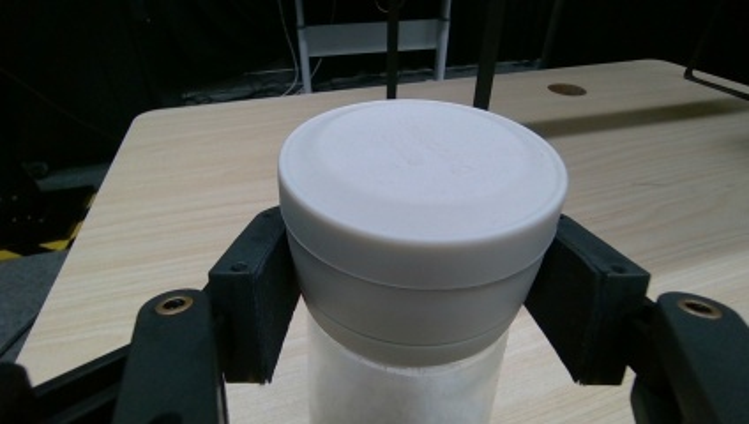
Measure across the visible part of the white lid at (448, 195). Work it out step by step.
Actual span ≈ 5.2 cm
Edge pixels: (281, 195), (564, 195)
Span in the image = 564 - 281 = 283 px
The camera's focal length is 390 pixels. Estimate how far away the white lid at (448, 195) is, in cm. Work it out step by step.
Depth = focal length × actual span / span in the image = 390 × 5.2 / 283 = 7.2 cm
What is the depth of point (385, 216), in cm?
6.3
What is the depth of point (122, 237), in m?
0.26
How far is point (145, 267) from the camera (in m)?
0.23
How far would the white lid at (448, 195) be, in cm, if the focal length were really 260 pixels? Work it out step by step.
Depth = focal length × actual span / span in the image = 260 × 5.2 / 283 = 4.8 cm
